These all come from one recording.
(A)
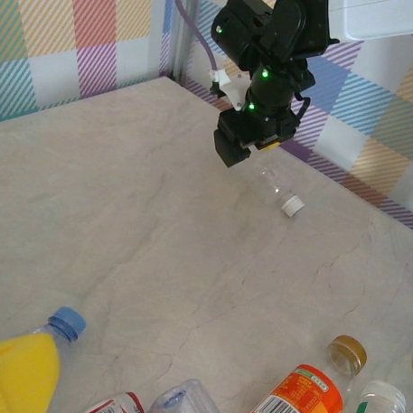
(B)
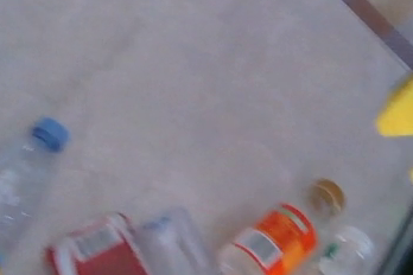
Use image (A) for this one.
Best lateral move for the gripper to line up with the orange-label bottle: right.
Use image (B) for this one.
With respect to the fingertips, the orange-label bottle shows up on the right side of the frame.
